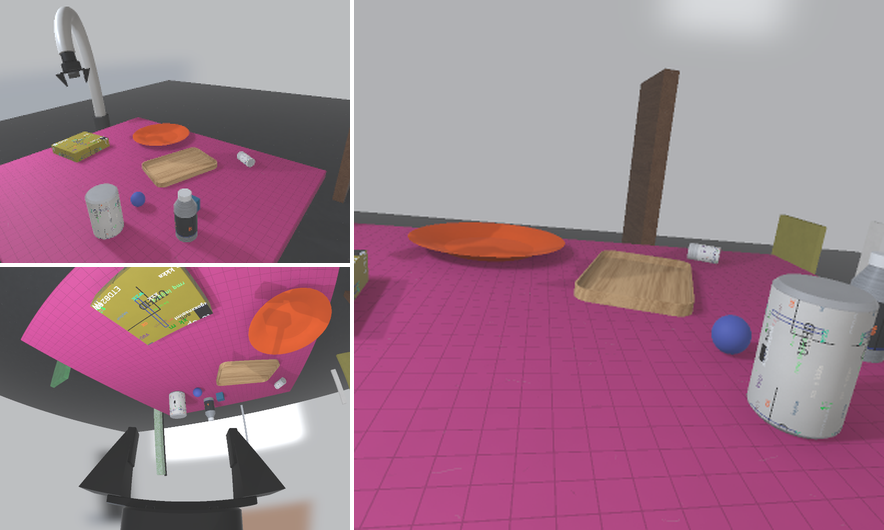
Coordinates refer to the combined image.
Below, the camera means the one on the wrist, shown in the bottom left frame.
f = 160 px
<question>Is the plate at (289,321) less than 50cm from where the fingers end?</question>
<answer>yes</answer>
